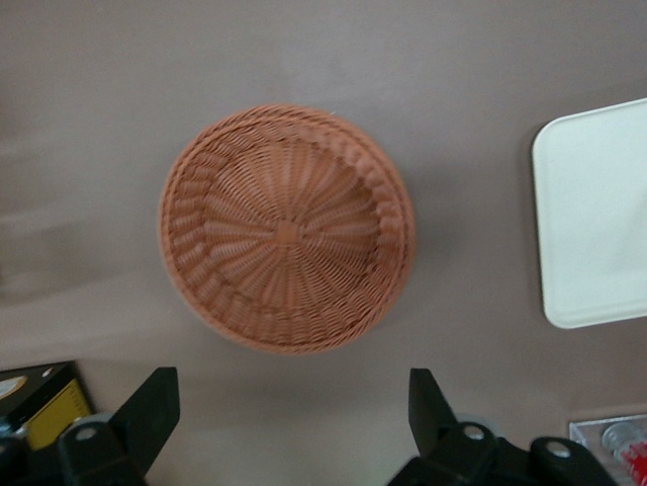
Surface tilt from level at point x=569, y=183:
1°
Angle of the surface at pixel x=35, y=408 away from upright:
1°
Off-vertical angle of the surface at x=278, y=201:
88°
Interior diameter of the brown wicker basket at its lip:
27.3cm
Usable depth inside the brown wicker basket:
4.9cm
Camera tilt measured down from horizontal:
73°
